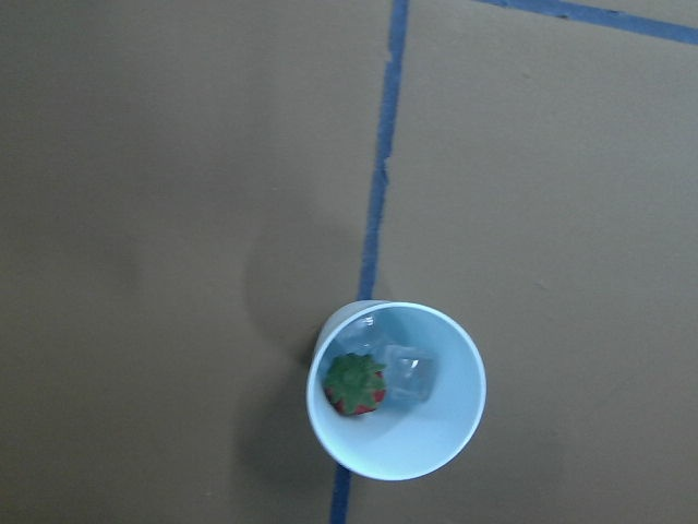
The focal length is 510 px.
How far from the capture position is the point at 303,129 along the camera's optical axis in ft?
0.93

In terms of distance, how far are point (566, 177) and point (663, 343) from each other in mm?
125

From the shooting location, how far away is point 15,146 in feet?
0.87

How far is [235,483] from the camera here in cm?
29.4

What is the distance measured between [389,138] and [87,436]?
238mm

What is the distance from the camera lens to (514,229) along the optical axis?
0.30m

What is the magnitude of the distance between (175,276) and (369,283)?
10.9 cm

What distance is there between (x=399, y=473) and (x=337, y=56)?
219 mm

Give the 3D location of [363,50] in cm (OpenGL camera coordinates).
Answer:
(0.8, 12.1, -28.6)

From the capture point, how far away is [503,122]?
29.9cm

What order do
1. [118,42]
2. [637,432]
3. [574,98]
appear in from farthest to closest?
1. [637,432]
2. [574,98]
3. [118,42]

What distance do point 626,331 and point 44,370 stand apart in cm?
34.4

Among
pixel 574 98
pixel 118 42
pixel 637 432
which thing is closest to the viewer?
pixel 118 42

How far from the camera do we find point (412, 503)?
30.8 cm

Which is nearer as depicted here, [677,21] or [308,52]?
[308,52]

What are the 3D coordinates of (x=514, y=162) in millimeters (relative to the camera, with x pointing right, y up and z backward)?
(98, 61, -301)

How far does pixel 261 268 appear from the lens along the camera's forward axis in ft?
0.94

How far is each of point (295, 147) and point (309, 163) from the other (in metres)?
0.01

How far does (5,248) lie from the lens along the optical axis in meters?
0.27

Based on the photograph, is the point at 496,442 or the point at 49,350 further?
the point at 496,442

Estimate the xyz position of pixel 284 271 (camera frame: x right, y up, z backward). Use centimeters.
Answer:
(-3.7, -0.4, -28.9)

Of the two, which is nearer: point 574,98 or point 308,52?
point 308,52

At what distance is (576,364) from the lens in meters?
0.32
